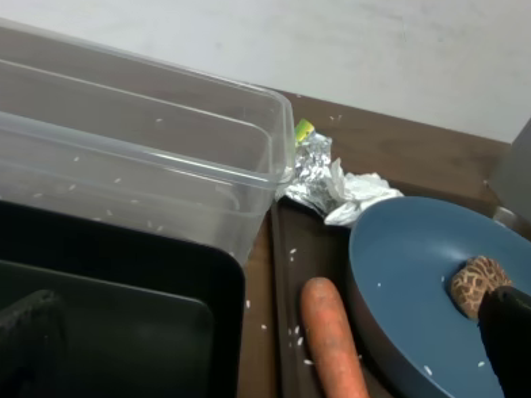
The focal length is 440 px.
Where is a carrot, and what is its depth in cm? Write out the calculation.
Location: (332, 339)
Edge pixels: (308, 348), (350, 335)
Apparent size = sqrt((350 - 308)^2 + (348 - 335)^2) = 44 px
True size: about 2.7 cm
Depth = focal length * true size / apparent size = 440 * 2.7 / 44 = 27.0 cm
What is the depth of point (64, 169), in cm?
24.9
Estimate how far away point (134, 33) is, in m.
0.567
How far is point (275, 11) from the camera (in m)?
0.567
